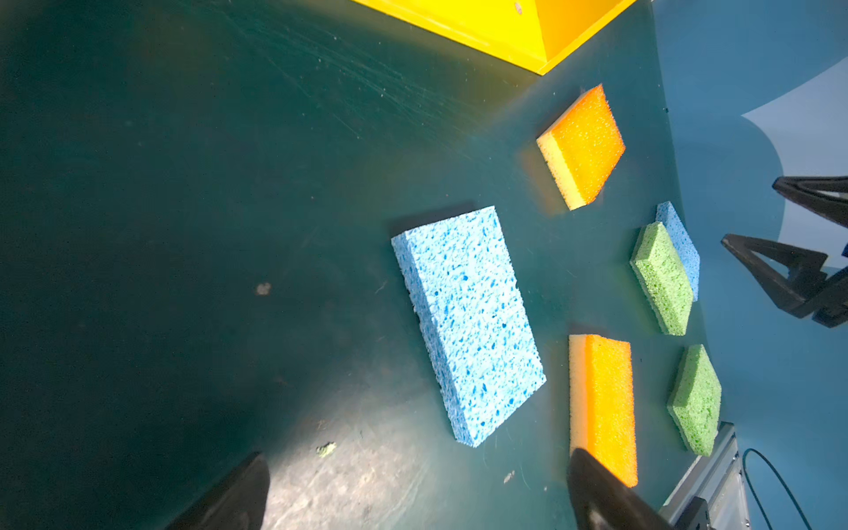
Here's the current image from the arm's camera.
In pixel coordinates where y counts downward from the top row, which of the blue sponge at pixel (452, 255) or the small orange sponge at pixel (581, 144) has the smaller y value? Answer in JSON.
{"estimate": "the small orange sponge"}
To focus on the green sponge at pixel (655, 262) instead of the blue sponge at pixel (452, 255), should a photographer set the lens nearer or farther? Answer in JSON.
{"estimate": "farther"}
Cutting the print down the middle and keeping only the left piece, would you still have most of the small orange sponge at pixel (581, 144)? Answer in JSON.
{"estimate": "no"}
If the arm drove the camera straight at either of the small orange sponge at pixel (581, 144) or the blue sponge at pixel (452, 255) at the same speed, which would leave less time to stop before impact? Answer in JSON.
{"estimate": "the blue sponge"}
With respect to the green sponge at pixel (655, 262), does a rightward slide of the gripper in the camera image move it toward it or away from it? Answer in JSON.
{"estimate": "toward it"}
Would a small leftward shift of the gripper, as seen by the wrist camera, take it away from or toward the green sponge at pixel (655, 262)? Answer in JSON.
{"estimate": "away from"}
